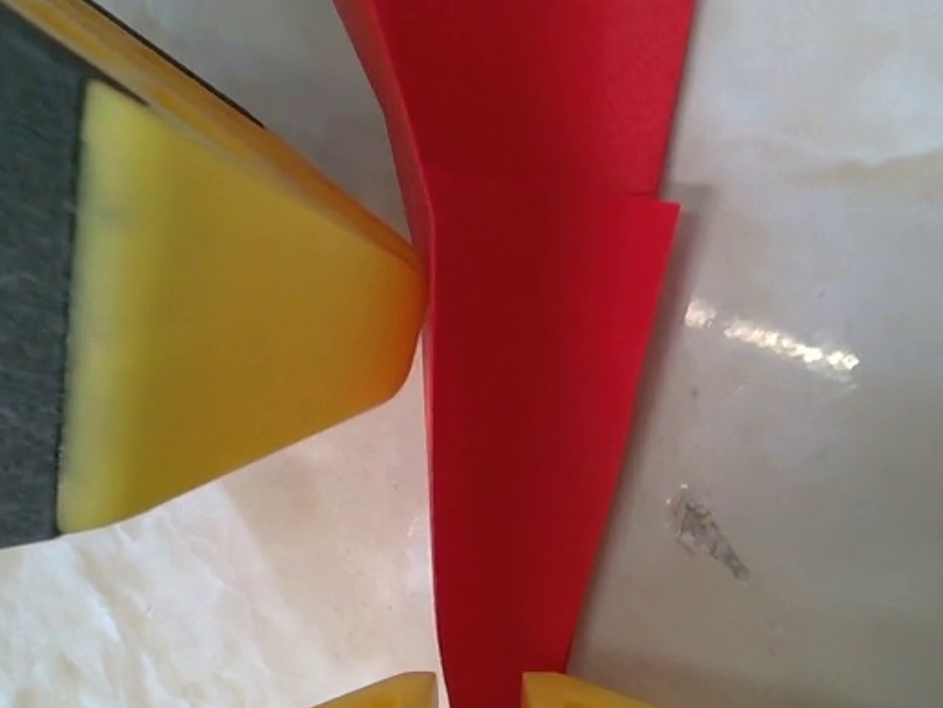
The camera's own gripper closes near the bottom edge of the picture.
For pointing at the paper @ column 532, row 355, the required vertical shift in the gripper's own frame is up.
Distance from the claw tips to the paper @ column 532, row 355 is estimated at 0.05 m.
